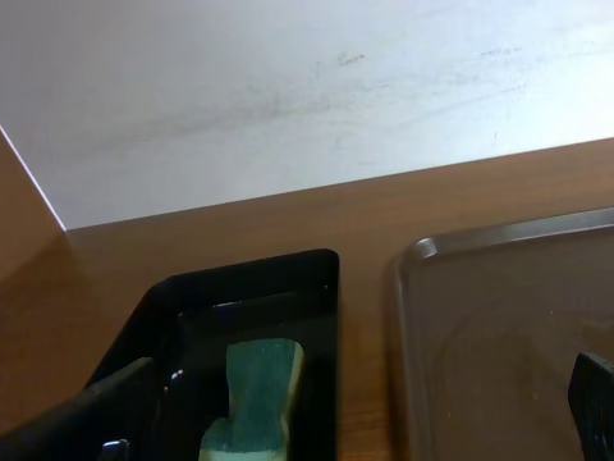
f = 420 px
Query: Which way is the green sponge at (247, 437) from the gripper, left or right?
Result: left
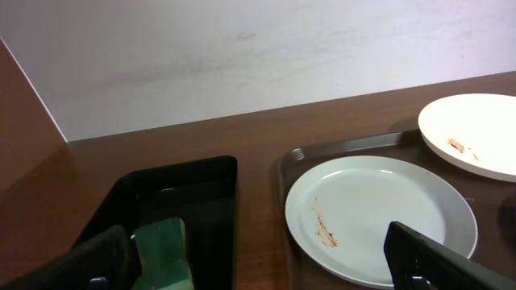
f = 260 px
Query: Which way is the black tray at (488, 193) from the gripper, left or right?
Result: right
